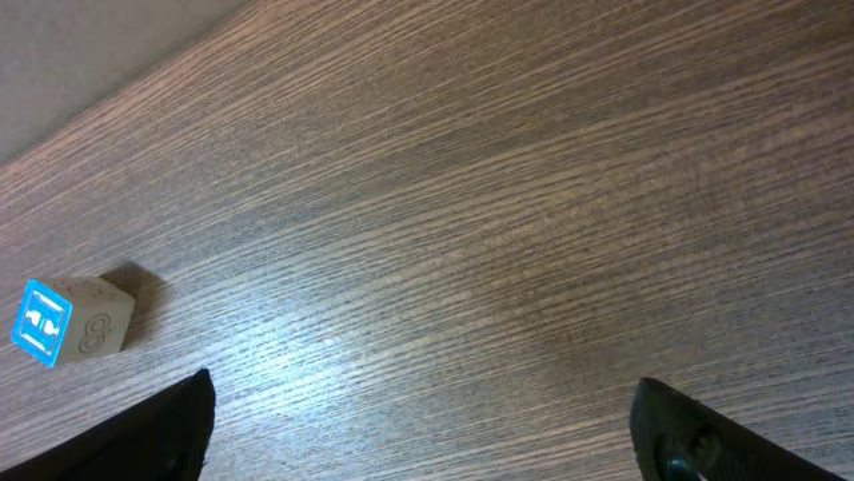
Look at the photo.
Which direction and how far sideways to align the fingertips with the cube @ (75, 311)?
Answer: 14.4 cm to the left
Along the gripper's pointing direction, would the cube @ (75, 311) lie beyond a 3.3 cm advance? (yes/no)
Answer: yes
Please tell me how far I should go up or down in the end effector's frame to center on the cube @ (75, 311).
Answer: 3.0 cm down
